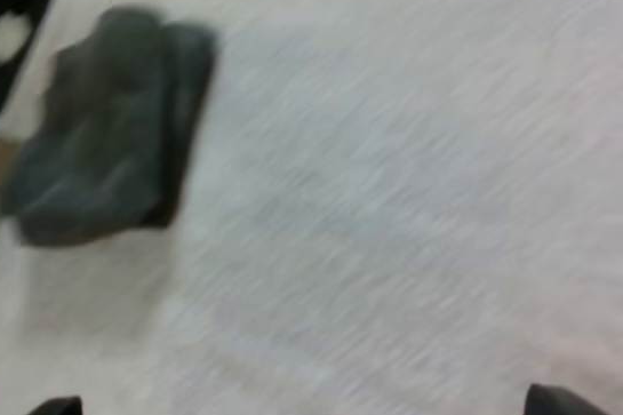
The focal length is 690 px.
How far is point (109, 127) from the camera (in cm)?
50.1
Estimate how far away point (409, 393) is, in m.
0.359
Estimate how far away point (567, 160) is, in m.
0.347
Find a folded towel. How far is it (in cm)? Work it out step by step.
Pixel: (111, 126)
Edge pixels: (77, 244), (140, 6)
Span in pixels = √((140 - 77)² + (244 - 6)²) = 246 px
Actual span ≈ 18.5 cm
Distance = focal length × actual span / span in pixels = 690 × 18.5 / 246 = 51.9 cm
